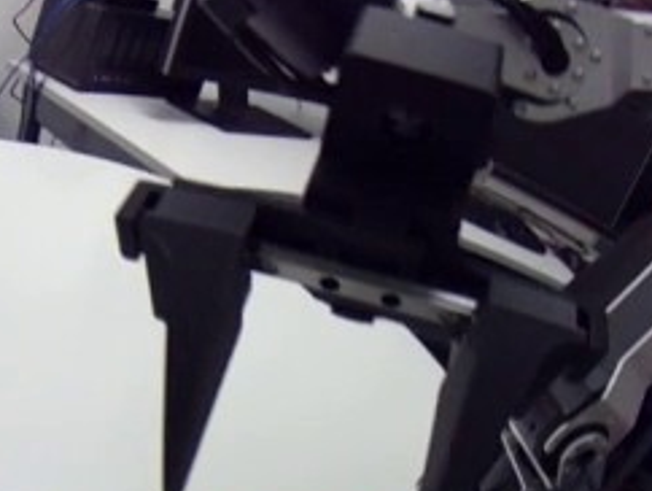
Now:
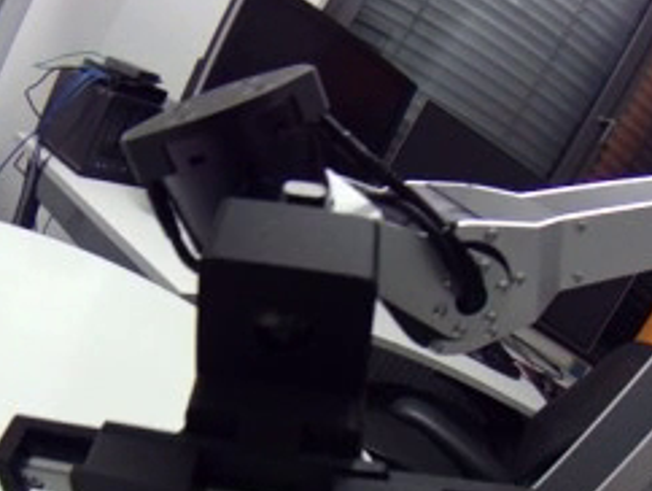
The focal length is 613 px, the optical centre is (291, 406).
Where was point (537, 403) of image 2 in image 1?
[565, 276]
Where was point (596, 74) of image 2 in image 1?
out of view
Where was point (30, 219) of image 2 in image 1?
[34, 140]
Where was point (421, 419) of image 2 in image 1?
hidden
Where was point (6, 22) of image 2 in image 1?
out of view
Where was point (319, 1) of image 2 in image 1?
out of view
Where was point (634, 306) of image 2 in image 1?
out of view
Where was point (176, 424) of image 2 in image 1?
hidden
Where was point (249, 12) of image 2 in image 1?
out of view
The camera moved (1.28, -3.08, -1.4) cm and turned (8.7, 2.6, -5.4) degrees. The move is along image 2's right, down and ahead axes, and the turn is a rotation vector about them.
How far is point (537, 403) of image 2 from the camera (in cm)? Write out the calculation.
Same point in image 1: (565, 276)
Lens distortion: too large to triangulate
Depth ≈ 143.5 cm
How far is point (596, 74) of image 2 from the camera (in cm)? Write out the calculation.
Same point in image 1: out of view, so can't triangulate
Depth ≈ 174.1 cm
